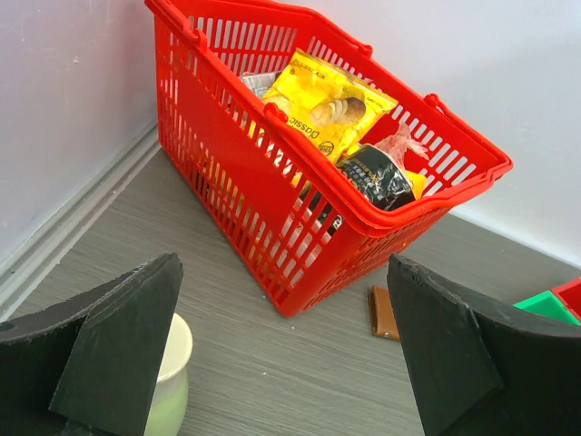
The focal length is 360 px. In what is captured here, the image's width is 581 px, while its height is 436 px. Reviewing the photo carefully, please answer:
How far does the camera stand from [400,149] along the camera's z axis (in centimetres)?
36.4

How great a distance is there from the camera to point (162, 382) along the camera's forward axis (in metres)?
0.195

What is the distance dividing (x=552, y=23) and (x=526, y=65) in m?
0.068

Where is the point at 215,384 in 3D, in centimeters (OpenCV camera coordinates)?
(-8.1, 17.5, 37.7)

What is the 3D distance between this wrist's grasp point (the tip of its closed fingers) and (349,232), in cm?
16.5

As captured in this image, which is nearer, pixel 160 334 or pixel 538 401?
pixel 538 401

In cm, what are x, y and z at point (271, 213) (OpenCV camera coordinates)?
(-2.2, -0.7, 39.3)

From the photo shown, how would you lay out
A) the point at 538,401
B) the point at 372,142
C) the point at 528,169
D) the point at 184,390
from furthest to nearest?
the point at 528,169, the point at 372,142, the point at 184,390, the point at 538,401

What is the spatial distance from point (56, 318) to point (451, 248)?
2.372ft

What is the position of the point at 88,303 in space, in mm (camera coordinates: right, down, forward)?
(-52, 21, 90)

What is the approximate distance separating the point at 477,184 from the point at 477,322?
341 mm

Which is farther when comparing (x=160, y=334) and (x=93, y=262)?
(x=93, y=262)

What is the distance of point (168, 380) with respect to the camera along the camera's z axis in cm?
19.7

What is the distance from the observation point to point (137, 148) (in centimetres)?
58.1

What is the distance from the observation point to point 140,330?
108 millimetres

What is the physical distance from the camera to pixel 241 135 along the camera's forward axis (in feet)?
1.279

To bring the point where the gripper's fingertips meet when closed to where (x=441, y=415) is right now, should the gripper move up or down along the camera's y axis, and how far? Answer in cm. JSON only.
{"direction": "down", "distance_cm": 3.6}

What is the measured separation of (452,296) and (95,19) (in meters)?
0.485

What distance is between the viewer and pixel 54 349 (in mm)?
69

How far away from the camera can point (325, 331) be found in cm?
47.1

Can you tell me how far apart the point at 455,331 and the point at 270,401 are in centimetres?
34.5

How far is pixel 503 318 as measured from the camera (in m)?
0.080

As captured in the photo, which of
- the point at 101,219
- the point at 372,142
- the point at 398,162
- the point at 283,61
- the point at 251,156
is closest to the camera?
the point at 398,162

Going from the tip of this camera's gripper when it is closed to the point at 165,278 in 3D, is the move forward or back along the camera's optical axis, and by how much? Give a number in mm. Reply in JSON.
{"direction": "back", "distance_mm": 18}

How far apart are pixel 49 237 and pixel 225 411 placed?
289mm

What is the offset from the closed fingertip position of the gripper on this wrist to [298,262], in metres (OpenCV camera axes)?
(0.011, 0.028, 0.234)

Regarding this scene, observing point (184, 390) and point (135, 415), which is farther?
point (184, 390)
